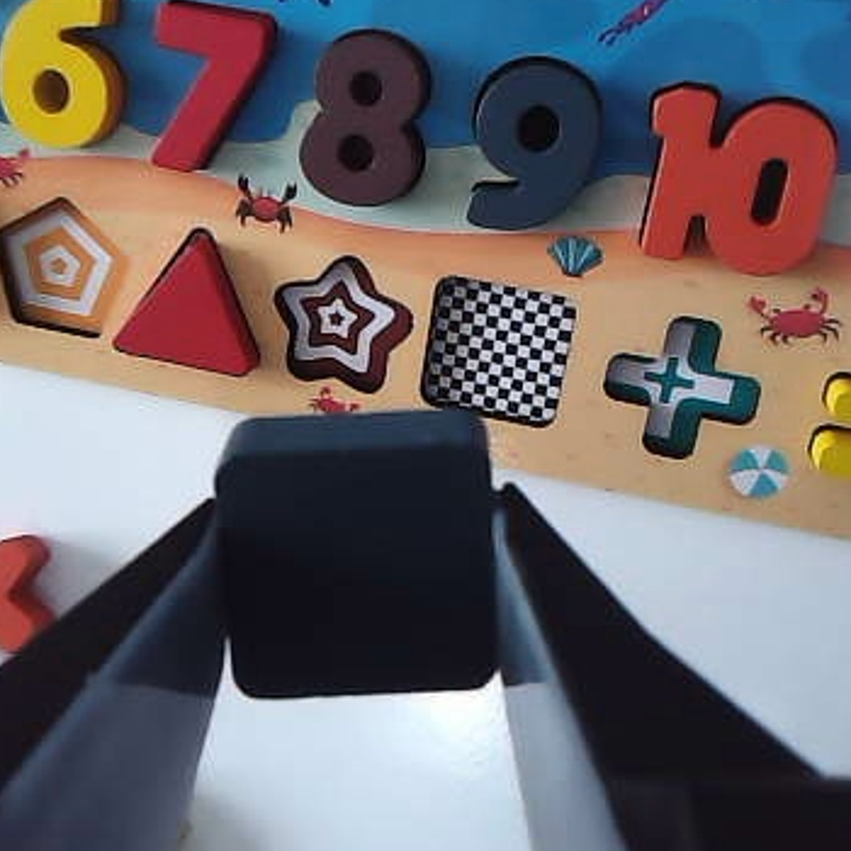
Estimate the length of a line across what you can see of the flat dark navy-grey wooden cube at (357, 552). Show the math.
True size ≈ 2.9 cm
Endpoints: (352, 415), (364, 694)
Apparent size = √((364 − 352)² + (694 − 415)²) = 279 px
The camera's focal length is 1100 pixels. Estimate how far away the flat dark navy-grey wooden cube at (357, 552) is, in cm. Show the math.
Distance from the camera = focal length × true size ÷ apparent size = 1100 × 2.9 ÷ 279 = 11.4 cm
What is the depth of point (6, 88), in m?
0.263
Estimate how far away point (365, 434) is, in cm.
11.3
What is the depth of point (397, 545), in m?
0.112
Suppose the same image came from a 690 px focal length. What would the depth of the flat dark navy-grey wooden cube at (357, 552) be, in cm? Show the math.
Distance from the camera = focal length × true size ÷ apparent size = 690 × 2.9 ÷ 279 = 7.2 cm
